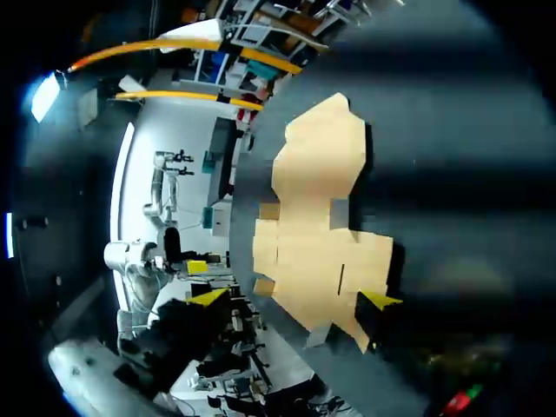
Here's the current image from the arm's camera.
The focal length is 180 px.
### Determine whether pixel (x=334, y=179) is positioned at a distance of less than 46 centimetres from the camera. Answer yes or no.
Yes

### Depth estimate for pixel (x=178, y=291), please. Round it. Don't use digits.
Two hundred seventy-five centimetres

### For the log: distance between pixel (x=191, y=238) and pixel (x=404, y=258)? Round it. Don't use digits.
Three hundred eighteen centimetres

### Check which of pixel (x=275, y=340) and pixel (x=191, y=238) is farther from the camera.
Pixel (x=191, y=238)

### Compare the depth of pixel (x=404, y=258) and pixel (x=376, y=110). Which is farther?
Pixel (x=376, y=110)

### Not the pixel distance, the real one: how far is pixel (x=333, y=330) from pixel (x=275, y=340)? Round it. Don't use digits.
Two hundred twenty-seven centimetres

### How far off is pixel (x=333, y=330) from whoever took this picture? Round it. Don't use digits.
Twenty-four centimetres

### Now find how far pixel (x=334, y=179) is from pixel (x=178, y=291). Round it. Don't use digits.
Three hundred fifty-five centimetres

